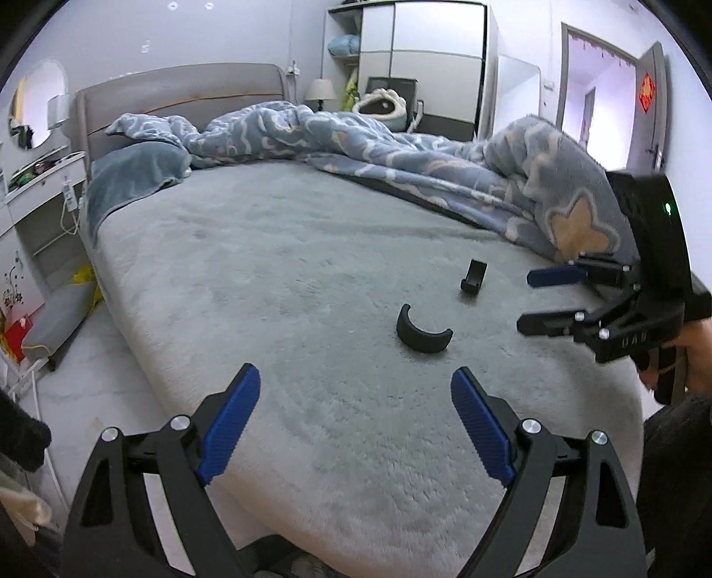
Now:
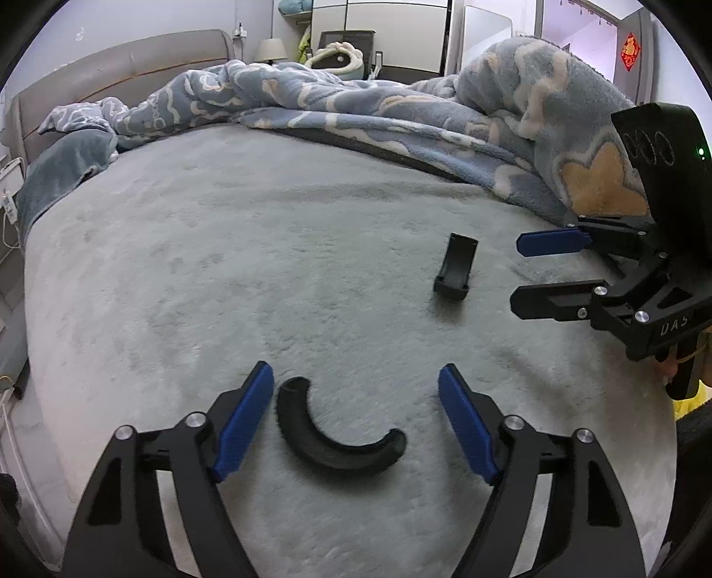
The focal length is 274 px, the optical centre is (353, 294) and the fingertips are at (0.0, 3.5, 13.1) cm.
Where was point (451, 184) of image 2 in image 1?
[476, 230]
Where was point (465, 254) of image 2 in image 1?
[479, 273]
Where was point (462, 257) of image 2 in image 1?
[477, 275]
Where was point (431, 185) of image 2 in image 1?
[461, 230]
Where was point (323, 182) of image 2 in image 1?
[387, 223]
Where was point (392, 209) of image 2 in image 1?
[434, 244]
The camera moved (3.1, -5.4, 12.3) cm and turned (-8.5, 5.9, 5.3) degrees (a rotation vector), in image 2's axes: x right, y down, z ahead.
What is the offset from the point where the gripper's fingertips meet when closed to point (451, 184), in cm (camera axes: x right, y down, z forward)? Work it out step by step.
Match in image 1: (476, 230)
Lens distortion: too large to triangulate
Estimated depth ≈ 27.9 cm
Right of the camera ≈ 11.2 cm
Down from the camera ≈ -12.6 cm
From the fingertips = (right, down, depth) - fingertips = (11.2, -12.6, 27.9) - (0.0, 3.5, 13.1) = (11.2, -16.1, 14.8) cm
Between the fingers? no
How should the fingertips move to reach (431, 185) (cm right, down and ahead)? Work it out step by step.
Match in image 1: (461, 230)
Lens distortion: small
With the camera's turn undone = (461, 230) rotated by (8.5, -5.9, -5.3) degrees = (426, 180)
Disparity in x = 426 - 431 = -5 px, too small to triangulate
Estimated depth ≈ 26.9 cm
Right of the camera ≈ 8.4 cm
Down from the camera ≈ -11.8 cm
From the fingertips = (right, down, depth) - fingertips = (8.4, -11.8, 26.9) - (0.0, 3.5, 13.1) = (8.4, -15.3, 13.8) cm
Between the fingers? no
